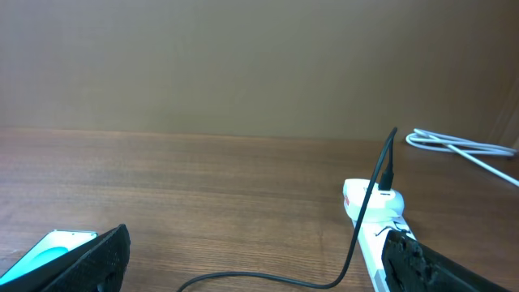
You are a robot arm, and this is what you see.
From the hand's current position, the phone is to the left.
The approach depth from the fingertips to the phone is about 17.1 centimetres.
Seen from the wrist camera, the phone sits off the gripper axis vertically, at 17.3 centimetres down.
